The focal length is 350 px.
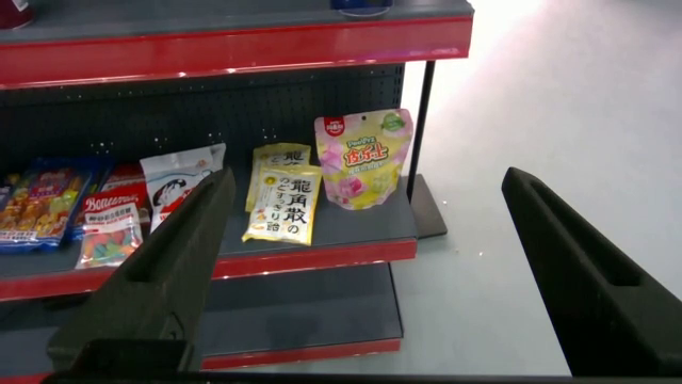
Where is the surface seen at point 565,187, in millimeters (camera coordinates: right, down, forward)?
(930, -35, 1453)

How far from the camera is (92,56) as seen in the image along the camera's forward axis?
0.332m

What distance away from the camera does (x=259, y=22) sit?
331 millimetres

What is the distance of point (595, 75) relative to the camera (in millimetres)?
1869

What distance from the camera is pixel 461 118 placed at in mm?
1655

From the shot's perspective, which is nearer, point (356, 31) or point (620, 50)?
point (356, 31)

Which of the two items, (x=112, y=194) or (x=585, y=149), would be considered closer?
(x=112, y=194)

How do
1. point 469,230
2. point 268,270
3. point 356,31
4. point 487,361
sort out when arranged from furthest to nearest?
point 469,230
point 487,361
point 268,270
point 356,31

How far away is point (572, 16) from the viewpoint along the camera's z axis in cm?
217.0

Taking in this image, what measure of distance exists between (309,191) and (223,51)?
1.350ft

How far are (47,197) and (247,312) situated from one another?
55.5 centimetres

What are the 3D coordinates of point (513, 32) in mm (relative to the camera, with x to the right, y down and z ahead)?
(1012, -964, 2054)

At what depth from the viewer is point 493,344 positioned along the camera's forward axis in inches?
41.30

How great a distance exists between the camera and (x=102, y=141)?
31.01 inches

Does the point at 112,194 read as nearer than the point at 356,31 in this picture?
No

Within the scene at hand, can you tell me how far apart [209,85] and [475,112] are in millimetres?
1347

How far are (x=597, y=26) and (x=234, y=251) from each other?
8.355 feet

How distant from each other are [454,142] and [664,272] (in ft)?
2.852

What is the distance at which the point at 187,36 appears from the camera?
327 millimetres

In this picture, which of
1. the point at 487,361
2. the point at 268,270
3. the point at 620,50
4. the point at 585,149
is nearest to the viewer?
the point at 268,270

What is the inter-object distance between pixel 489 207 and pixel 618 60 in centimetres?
138.4

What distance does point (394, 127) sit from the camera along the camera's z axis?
61.0cm

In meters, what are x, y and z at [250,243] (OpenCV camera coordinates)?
(-0.175, 0.093, 0.673)
